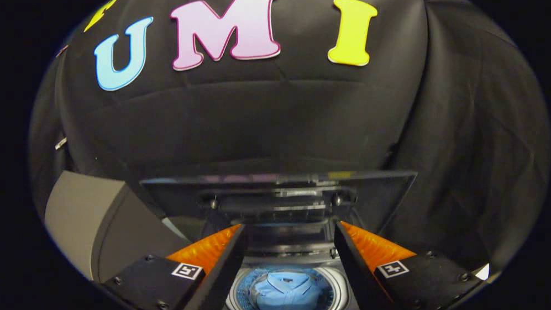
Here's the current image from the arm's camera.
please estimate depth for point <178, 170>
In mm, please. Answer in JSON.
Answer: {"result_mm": 715}
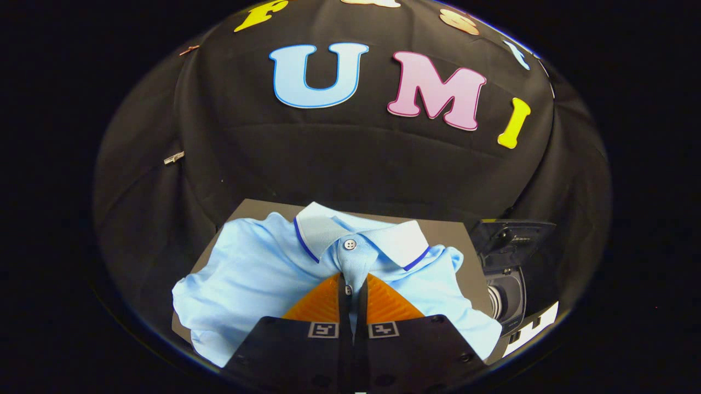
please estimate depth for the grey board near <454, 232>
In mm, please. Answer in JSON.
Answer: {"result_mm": 262}
